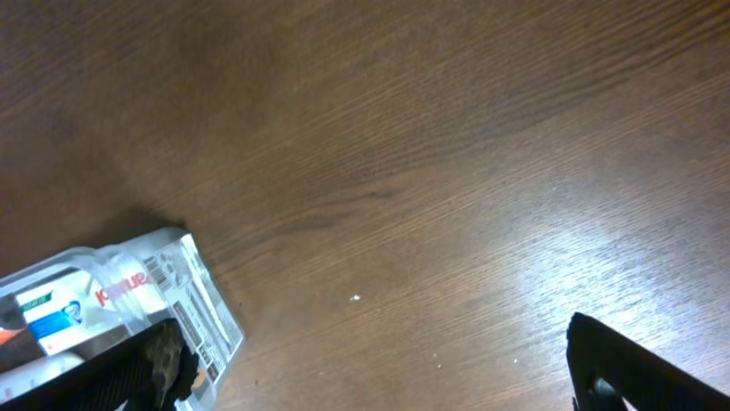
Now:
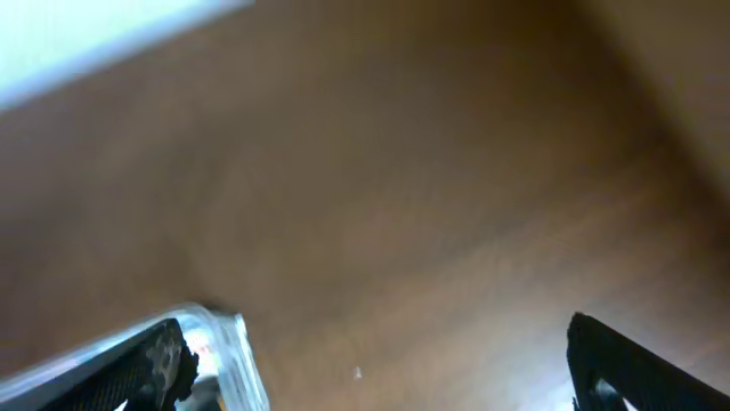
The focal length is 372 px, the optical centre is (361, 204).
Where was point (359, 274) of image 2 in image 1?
[354, 166]
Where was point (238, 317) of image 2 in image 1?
[186, 229]
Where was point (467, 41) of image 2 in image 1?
out of view
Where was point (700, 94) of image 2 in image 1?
out of view
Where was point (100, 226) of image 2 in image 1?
out of view
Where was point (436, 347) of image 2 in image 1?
[462, 265]
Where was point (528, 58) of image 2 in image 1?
out of view
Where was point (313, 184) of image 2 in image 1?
[271, 16]
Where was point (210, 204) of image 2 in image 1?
[109, 58]
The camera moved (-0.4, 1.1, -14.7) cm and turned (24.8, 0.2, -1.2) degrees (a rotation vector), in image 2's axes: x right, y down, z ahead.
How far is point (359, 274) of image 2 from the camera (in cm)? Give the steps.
In image 1: (354, 166)
Lens distortion: small
With the camera's turn undone = (354, 166) rotated by (-24.8, -0.2, 1.2) degrees = (351, 332)
Parallax in y = 332 - 274 = 58 px
Pixels from centre = 332 - 204 = 128 px
Depth = (focal length * move down - pixels from centre * move ahead) / parallax = (372 * 1.1 - 128 * (-14.7)) / 58 = (409.2 - (-1881.6)) / 58 = 2290.8 / 58 = 39.5 cm
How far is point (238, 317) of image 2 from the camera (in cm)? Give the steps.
In image 1: (186, 229)
Lens distortion: small
With the camera's turn undone = (186, 229) rotated by (-24.8, -0.2, 1.2) degrees = (158, 403)
Parallax in y = 403 - 317 = 86 px
Pixels from centre = 403 - 204 = 199 px
Depth = (focal length * move down - pixels from centre * move ahead) / parallax = (372 * 1.1 - 199 * (-14.7)) / 86 = (409.2 - (-2925.3)) / 86 = 3334.5 / 86 = 38.8 cm
